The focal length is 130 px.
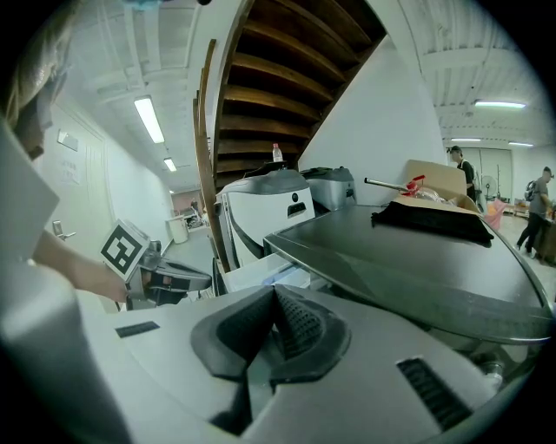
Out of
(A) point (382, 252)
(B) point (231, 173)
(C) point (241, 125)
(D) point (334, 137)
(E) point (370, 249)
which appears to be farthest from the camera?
(B) point (231, 173)

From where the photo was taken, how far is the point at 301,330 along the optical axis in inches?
2.89

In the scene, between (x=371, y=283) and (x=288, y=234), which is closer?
(x=371, y=283)

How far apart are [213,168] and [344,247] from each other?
157.1 cm

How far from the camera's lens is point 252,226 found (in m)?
0.675

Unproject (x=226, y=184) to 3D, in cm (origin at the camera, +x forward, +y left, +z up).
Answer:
(166.9, 69.3, 48.4)

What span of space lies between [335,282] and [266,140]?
1707 mm

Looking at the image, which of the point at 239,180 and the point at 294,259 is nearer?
the point at 294,259

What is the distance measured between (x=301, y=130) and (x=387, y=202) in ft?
4.354

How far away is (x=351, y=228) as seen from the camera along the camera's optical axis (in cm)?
33.5

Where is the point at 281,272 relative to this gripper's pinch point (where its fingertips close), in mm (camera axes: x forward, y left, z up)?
(183, -15, -68)

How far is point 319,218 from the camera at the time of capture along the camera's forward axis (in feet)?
1.573

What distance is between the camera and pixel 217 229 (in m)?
1.541

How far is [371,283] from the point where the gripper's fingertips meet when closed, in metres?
0.136

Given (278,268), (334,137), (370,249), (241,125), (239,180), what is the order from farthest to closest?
(334,137)
(241,125)
(239,180)
(278,268)
(370,249)

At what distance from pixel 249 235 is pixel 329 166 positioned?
1406 mm

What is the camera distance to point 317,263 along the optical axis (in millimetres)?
212

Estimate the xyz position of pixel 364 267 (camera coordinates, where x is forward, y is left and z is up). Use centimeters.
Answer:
(17.4, -13.3, -7.3)

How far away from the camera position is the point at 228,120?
999 mm

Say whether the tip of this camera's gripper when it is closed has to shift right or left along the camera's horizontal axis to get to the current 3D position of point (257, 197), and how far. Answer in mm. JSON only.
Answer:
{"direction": "left", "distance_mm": 92}

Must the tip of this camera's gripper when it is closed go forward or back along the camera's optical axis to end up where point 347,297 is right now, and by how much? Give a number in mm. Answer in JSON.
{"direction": "forward", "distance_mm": 39}

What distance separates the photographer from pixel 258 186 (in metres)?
0.641

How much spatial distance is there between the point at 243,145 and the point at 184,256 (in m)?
2.627

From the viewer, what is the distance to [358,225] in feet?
1.153

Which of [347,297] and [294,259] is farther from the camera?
[294,259]

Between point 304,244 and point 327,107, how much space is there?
5.743 feet

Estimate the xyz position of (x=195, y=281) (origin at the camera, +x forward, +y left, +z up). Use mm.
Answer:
(188, 140, -104)
